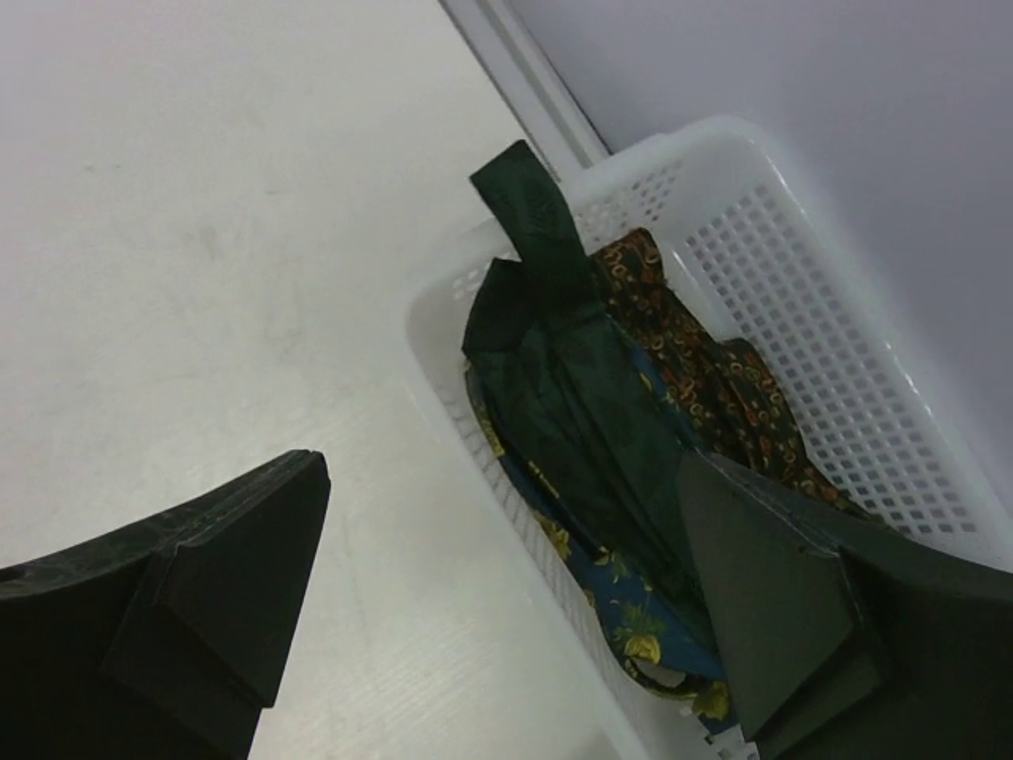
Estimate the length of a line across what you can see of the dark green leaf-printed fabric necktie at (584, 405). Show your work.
True size ≈ 26.0 cm
Edges: (504, 261), (713, 637)
Size in pixels = sqrt((713 - 504)^2 + (637 - 261)^2) = 430 px
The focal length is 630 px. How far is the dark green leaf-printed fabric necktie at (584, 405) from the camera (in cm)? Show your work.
Depth = focal length * true size / size in pixels = 630 * 26.0 / 430 = 38.1 cm
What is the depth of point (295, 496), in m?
0.130
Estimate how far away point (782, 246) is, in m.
0.386
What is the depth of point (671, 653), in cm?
37.2
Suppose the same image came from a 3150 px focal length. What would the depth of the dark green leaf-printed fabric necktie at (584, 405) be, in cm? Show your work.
Depth = focal length * true size / size in pixels = 3150 * 26.0 / 430 = 190.5 cm
